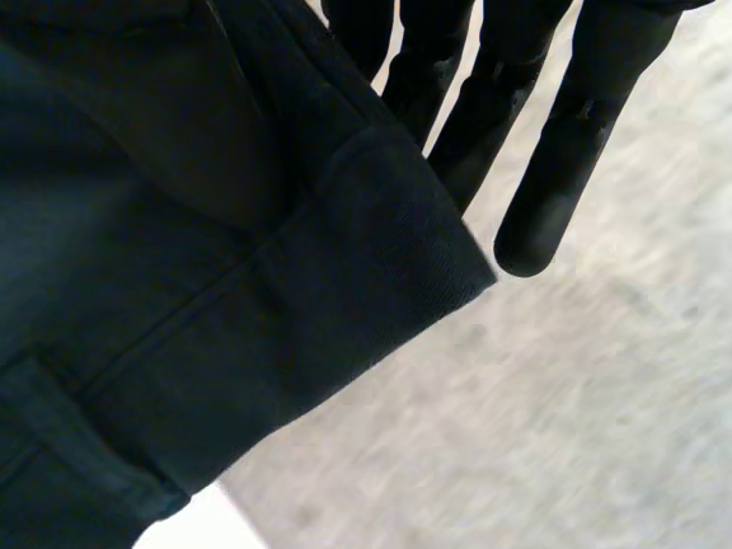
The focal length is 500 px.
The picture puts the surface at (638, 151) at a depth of six hundred forty-two millimetres.
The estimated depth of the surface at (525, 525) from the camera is six hundred five millimetres.
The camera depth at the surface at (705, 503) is five hundred sixty-five millimetres.
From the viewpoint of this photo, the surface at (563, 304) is six hundred thirty-five millimetres away.
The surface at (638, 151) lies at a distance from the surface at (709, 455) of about three hundred seventy-five millimetres.
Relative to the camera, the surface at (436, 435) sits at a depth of six hundred forty-five millimetres.
